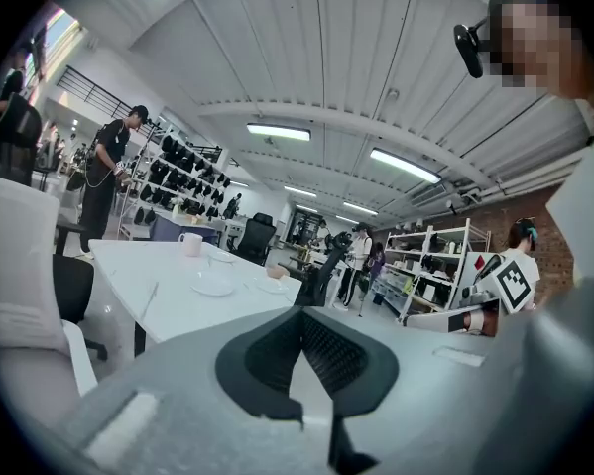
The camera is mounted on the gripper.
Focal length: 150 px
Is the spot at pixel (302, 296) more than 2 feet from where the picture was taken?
yep
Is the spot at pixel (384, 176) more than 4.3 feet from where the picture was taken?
yep
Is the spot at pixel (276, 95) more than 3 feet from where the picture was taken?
yep
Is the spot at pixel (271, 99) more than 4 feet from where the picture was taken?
yep
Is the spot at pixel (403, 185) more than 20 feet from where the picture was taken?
nope
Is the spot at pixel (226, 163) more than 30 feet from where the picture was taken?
nope
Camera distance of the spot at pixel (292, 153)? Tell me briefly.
Estimated at 12 feet.
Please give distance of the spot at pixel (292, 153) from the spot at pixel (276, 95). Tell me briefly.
About 6 feet apart.
